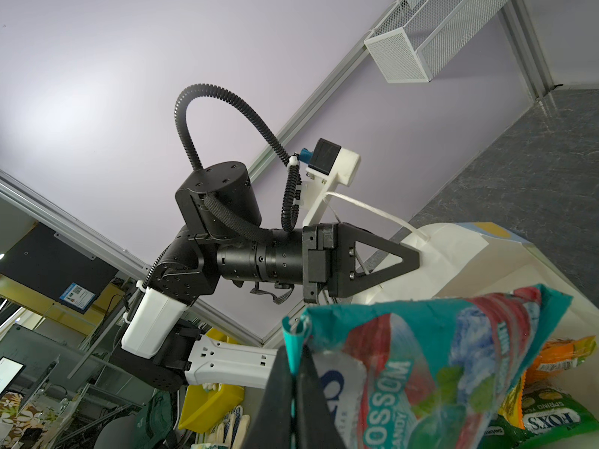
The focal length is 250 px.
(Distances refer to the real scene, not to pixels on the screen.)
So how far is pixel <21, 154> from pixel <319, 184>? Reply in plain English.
I get 0.685 metres.
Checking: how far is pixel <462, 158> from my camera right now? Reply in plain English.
About 0.664 metres.
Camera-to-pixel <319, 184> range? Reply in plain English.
Looks like 0.235 metres.
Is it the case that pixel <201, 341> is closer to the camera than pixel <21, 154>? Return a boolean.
True
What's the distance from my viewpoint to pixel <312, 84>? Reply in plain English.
Roughly 0.544 metres.
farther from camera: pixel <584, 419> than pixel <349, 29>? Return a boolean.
False
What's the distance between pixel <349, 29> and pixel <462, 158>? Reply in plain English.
I'd say 0.411 metres.
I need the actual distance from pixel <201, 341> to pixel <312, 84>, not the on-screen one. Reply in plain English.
Roughly 0.525 metres in a straight line.
